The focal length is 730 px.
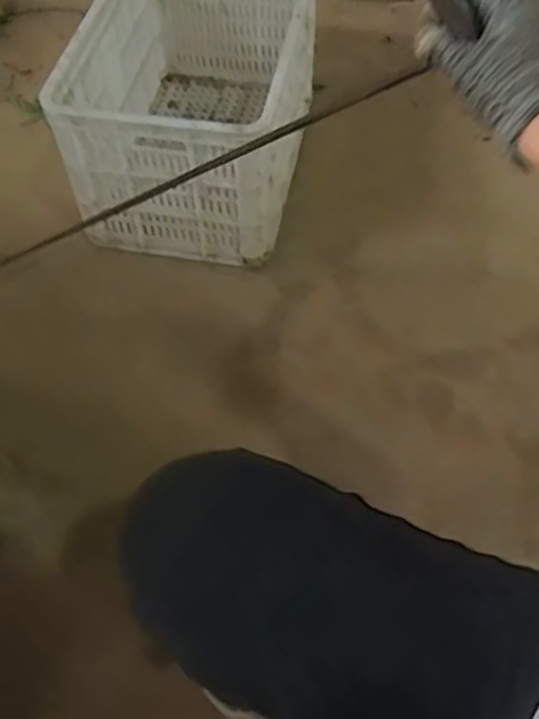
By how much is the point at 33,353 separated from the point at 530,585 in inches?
32.95

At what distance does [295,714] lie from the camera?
50.3 cm

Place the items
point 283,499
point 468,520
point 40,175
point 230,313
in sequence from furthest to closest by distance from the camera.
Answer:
point 40,175 → point 230,313 → point 468,520 → point 283,499

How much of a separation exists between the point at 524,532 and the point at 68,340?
2.403ft

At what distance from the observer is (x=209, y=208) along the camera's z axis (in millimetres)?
1180

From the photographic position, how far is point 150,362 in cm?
112.8

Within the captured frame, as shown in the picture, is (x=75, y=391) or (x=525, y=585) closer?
(x=525, y=585)

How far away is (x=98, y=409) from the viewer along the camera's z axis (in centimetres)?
111.0

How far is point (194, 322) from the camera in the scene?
1155 mm

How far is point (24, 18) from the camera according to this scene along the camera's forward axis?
1.667 m

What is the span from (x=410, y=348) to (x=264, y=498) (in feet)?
2.248

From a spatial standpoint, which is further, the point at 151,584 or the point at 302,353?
the point at 302,353

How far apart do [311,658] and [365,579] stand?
2.49 inches

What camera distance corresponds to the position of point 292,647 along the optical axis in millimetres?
489

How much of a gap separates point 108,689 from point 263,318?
0.579m

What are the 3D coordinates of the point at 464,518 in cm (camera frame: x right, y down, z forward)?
(28.1, 22.9, 106.6)

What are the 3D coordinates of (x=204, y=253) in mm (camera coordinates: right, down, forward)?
(-112, -184, 1258)

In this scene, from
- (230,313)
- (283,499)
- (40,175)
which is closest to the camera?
(283,499)

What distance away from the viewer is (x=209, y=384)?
1137 mm

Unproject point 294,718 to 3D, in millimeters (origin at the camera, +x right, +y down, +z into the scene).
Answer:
(17, 246, 506)

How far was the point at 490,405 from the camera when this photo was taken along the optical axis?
110.8 centimetres

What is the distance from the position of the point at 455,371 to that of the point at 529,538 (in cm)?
26.3

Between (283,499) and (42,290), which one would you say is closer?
(283,499)
